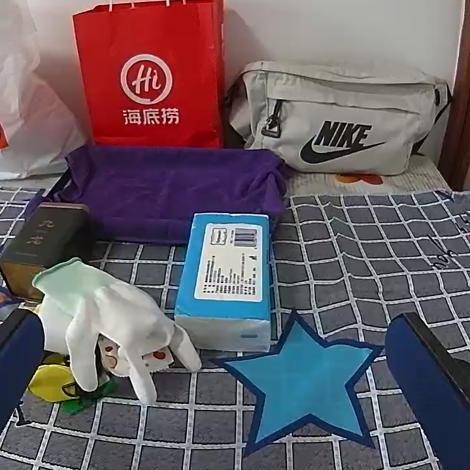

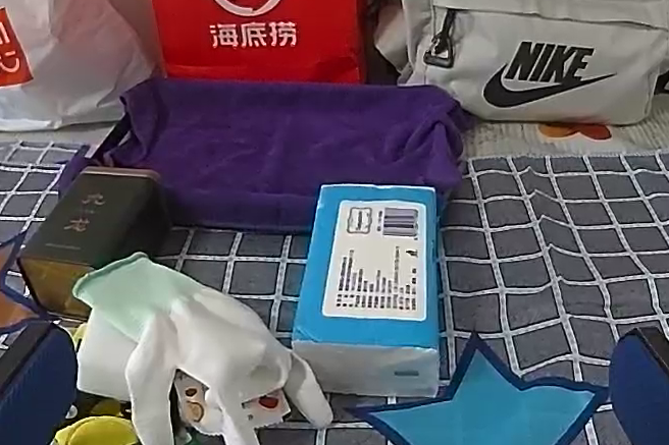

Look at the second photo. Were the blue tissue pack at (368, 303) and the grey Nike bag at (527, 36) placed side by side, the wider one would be the grey Nike bag.
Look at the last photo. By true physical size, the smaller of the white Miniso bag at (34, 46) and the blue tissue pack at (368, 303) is the blue tissue pack.
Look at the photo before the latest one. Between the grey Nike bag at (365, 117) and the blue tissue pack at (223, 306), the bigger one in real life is the grey Nike bag.
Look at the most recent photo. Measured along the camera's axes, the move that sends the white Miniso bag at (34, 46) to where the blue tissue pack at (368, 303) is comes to 342 mm right, 205 mm down and 212 mm back.
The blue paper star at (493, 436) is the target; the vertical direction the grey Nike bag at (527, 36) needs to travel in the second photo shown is down.
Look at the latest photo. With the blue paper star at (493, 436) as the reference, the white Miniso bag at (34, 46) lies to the left in the picture.
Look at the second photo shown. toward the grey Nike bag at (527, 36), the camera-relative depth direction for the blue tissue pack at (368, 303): farther
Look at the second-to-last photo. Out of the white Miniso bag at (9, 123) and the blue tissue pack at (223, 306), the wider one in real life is the white Miniso bag.
